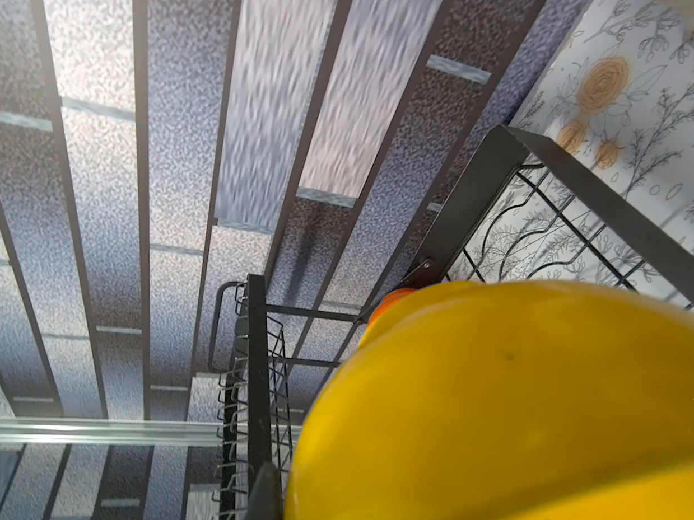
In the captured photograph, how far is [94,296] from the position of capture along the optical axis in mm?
522

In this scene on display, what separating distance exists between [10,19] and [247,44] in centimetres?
21.3

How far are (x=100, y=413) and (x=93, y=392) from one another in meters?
0.087

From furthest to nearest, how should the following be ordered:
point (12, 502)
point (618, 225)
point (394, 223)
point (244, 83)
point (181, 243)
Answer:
point (12, 502) → point (394, 223) → point (181, 243) → point (244, 83) → point (618, 225)

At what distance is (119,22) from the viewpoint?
12.64 inches

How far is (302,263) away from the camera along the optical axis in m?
0.560

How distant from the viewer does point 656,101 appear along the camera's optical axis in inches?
12.10

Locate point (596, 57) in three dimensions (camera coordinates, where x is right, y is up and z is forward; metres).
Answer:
(0.203, 0.157, 0.354)

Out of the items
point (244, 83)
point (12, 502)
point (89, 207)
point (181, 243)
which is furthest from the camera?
point (12, 502)

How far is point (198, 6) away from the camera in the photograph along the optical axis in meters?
0.330

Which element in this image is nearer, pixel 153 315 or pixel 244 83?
pixel 244 83

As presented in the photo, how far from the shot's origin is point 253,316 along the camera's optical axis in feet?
1.123

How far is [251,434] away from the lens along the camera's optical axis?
266mm

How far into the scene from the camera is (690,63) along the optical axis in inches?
11.48

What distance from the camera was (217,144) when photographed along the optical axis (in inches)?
16.38

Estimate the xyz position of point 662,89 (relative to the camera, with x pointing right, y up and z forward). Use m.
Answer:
(0.217, 0.112, 0.305)

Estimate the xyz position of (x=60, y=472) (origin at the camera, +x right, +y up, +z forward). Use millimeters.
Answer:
(-589, -408, 681)

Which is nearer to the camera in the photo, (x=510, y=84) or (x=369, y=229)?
(x=510, y=84)

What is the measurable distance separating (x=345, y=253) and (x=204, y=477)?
599 millimetres

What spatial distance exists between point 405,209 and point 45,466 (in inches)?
33.38

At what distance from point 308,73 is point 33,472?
0.875m

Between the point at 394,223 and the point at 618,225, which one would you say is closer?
the point at 618,225

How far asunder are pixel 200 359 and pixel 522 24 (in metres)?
0.649
